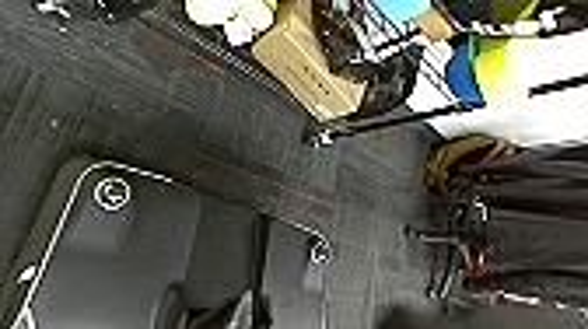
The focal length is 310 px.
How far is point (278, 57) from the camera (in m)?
0.836
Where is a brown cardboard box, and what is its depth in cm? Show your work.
Location: (285, 50)
Edges: (277, 24), (356, 103)
Apparent span = sqrt((356 - 277)^2 + (103 - 24)^2) = 112 px
Real span: about 31.3 cm
Distance = focal length * real span / apparent span = 310 * 31.3 / 112 = 86.6 cm
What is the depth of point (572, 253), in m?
1.166
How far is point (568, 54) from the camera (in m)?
1.087
